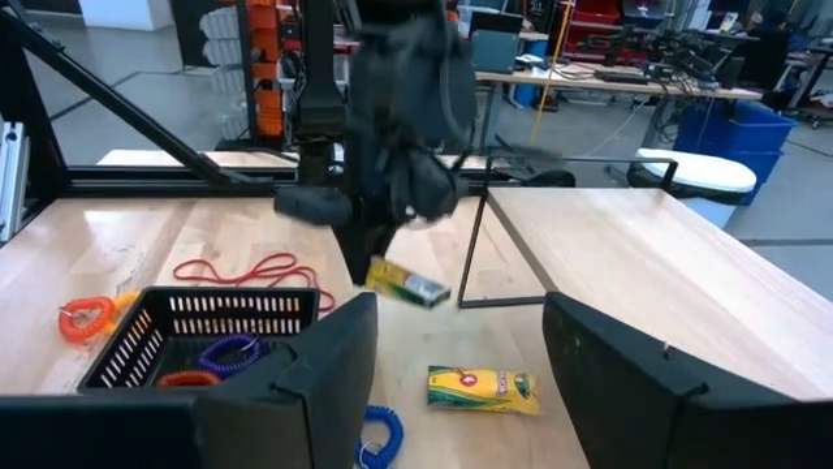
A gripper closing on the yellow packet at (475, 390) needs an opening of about 3.3 cm.
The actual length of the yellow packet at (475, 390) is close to 9.3 cm.
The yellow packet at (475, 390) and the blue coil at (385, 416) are 7.7 cm apart.
